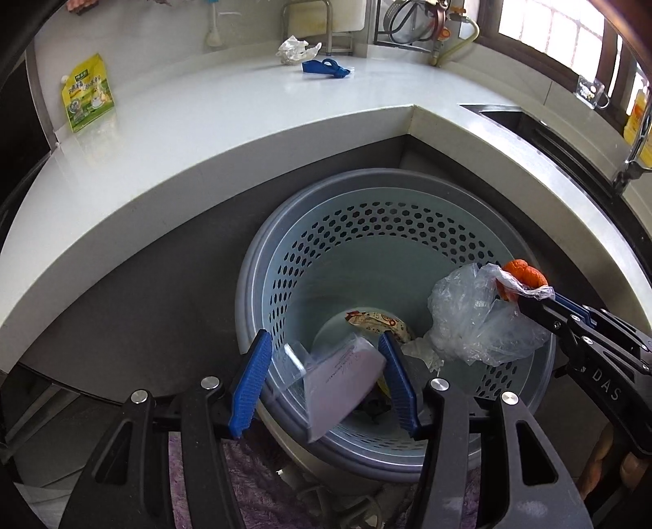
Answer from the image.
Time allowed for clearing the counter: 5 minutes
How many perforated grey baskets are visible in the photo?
One basket
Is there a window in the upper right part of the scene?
Yes, there is
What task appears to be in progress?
Grippers appear to be placing discarded items into a round perforated container.
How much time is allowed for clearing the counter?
The time allowed for clearing the counter is 5 minutes.
Depth estimate for pixel x=353, y=191, please. Answer in millimetres.
About 235mm.
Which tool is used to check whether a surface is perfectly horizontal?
A spirit level
